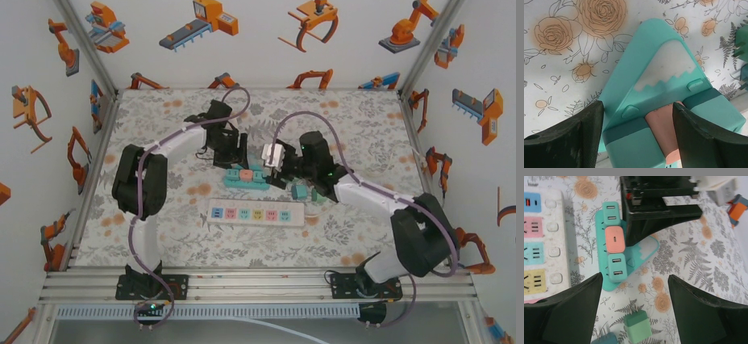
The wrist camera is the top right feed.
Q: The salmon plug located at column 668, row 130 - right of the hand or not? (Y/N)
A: Y.
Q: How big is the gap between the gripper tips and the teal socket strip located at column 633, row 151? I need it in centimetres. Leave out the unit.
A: 3.8
